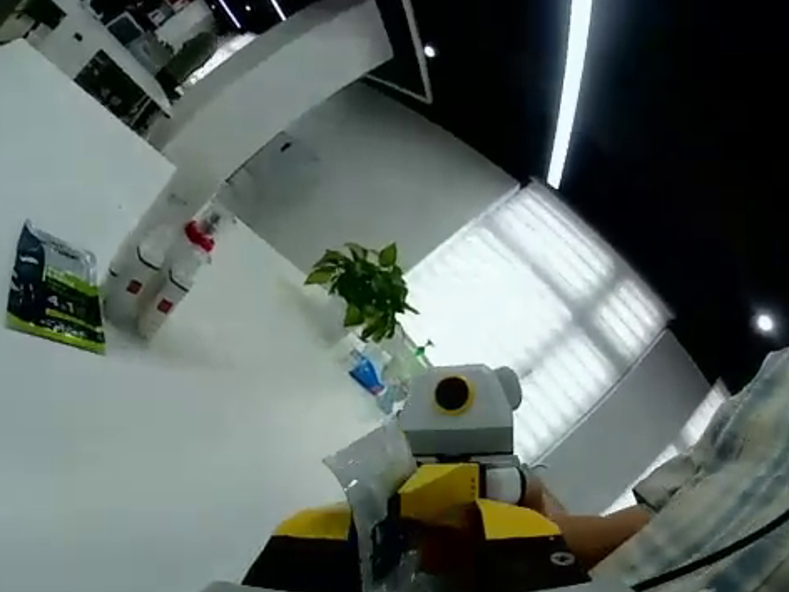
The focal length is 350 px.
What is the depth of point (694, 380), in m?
2.19
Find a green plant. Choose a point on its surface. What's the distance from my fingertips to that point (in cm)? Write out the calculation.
Where the fingertips would meet: at (406, 478), depth ≈ 12.4 cm
Green plant: at (366, 276), depth ≈ 112.9 cm
Ahead = object depth - fingertip depth = 112.9 - 12.4 = 100.5 cm
Right of the fingertips ≈ -14.8 cm
Down from the fingertips ≈ -26.1 cm
Distance = √(ahead² + right² + down²) = √(100.5² + (-14.8)² + (-26.1)²) = 104.9 cm
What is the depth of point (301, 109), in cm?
232.9
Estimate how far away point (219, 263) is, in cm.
71.1
